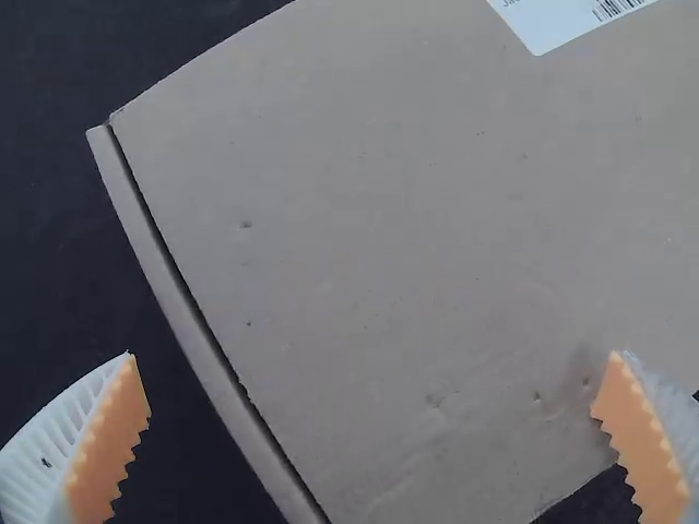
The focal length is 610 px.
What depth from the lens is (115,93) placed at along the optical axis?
0.24m

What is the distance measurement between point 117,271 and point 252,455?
0.13 m

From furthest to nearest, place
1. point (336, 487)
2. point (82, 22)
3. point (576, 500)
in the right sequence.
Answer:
point (82, 22) → point (576, 500) → point (336, 487)

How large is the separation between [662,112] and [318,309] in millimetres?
102

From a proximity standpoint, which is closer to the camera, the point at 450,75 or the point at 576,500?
the point at 450,75

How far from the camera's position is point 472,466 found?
12.3cm

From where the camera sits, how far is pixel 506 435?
0.12 m

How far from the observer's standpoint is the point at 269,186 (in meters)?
0.14

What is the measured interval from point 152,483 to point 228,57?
0.507 feet

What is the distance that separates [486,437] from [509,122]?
7.3 cm

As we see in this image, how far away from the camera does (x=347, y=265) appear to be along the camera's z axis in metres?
0.13

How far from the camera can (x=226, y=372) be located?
0.12 meters

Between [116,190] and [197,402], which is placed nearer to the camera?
[116,190]

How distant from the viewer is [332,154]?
5.38 inches

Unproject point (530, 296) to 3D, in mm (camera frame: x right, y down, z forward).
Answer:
(34, 5, 130)

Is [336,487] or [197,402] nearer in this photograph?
[336,487]

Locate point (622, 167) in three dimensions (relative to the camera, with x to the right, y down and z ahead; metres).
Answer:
(0.060, -0.026, 0.135)

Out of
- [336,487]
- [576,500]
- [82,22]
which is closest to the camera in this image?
[336,487]

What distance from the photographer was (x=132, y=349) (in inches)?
8.34

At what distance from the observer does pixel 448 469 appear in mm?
123

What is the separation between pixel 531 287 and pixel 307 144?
0.06 m

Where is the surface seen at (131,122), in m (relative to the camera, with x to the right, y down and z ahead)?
(-0.063, -0.038, 0.138)

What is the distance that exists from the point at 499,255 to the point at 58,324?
0.597ft
